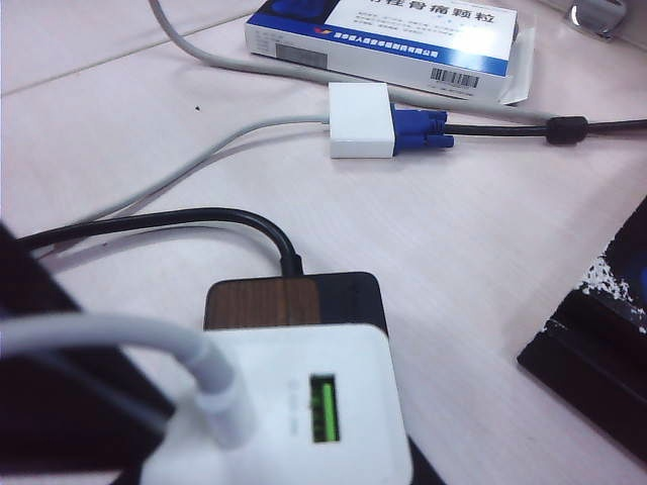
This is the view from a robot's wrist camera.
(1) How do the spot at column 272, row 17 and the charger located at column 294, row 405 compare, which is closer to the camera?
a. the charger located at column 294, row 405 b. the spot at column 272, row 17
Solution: a
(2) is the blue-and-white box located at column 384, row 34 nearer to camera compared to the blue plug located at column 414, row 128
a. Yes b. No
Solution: b
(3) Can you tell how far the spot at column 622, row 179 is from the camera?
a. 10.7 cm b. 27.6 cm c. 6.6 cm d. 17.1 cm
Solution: b
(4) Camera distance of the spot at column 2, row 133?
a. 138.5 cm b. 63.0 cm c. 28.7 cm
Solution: c
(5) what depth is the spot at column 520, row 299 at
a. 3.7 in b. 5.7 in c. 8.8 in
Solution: c
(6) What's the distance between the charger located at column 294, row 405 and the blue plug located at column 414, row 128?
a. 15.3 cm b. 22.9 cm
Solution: b
